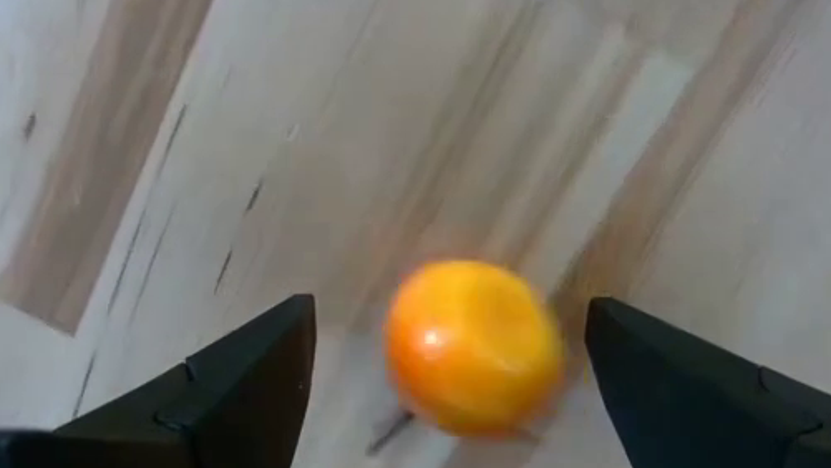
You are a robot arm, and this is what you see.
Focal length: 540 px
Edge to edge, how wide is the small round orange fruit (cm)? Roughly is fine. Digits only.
3
